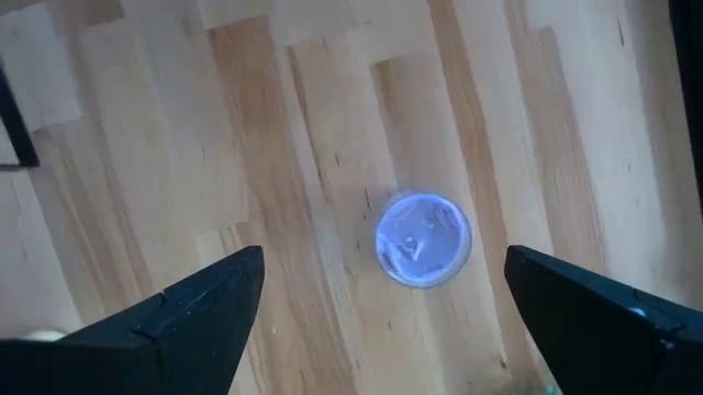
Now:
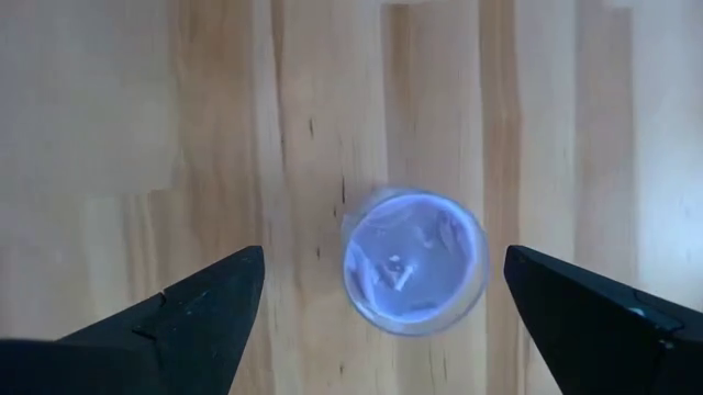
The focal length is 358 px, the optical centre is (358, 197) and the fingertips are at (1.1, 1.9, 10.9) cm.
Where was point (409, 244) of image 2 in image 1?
[417, 228]
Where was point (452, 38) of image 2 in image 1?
[423, 76]
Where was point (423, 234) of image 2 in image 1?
[426, 220]
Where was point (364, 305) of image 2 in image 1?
[395, 273]
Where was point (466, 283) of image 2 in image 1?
[461, 246]
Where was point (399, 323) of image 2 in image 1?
[422, 282]
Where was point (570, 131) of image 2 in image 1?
[525, 123]
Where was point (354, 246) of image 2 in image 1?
[380, 236]
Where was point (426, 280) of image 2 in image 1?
[434, 249]
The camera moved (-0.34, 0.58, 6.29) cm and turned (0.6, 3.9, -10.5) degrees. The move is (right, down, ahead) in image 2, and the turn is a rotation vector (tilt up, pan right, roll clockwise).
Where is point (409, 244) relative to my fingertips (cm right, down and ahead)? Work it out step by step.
In image 1: (417, 228)
Lens distortion: small
Corrected for the turn = (417, 228) rotated by (-0.6, -3.9, 10.5) degrees = (385, 239)
Parallax in x = 385 - 409 = -24 px
Pixels from centre = 385 - 358 = 27 px
Depth = (focal length * move right - pixels from centre * move ahead) / parallax = (358 * (-0.34) - 27 * 6.29) / (-24) = (-121.72 - 169.83) / (-24) = -291.55 / (-24) = 12.1 cm
Right of the camera = (x - centre x) * depth / focal length = (409 - 358) * 12.1 / 358 = 1.7 cm
Down from the camera = (y - centre y) * depth / focal length = (244 - 197) * 12.1 / 358 = 1.6 cm
From the fingertips = (right, down, depth) - fingertips = (1.7, 1.6, 12.1) - (1.1, 1.9, 10.9) = (0.6, -0.3, 1.2) cm
If I closed now, would that point be between the fingertips? maybe
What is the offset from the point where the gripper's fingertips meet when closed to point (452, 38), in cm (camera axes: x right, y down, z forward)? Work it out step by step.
In image 1: (423, 76)
Lens distortion: small
Corrected for the turn = (423, 76) rotated by (-0.6, -3.9, 10.5) degrees = (418, 93)
Parallax in y = 93 - 38 = 55 px
Pixels from centre = 93 - 197 = -104 px
Depth = (focal length * move down - pixels from centre * move ahead) / parallax = (358 * 0.58 - (-104) * 6.29) / 55 = (207.64 - (-654.16)) / 55 = 861.8 / 55 = 15.7 cm
Right of the camera = (x - centre x) * depth / focal length = (452 - 358) * 15.7 / 358 = 4.1 cm
Down from the camera = (y - centre y) * depth / focal length = (38 - 197) * 15.7 / 358 = -7.0 cm
From the fingertips = (right, down, depth) - fingertips = (4.1, -7.0, 15.7) - (1.1, 1.9, 10.9) = (3.0, -8.9, 4.8) cm
If I closed now, would that point be between the fingertips? no
